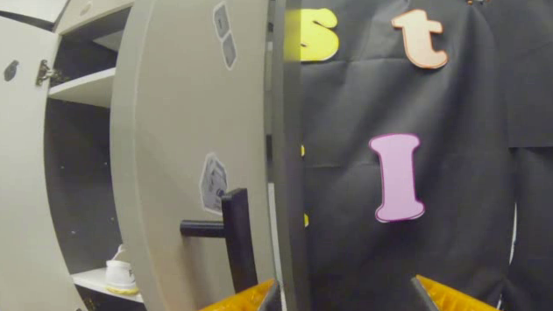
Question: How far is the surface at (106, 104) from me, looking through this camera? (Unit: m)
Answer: about 0.615 m

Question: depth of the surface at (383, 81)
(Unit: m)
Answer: about 0.862 m

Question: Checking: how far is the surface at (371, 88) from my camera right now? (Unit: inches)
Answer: about 34.3 in

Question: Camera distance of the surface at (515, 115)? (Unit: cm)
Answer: about 67.2 cm

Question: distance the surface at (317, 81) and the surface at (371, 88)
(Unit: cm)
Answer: about 18.2 cm

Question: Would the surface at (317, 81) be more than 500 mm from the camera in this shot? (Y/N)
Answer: Y

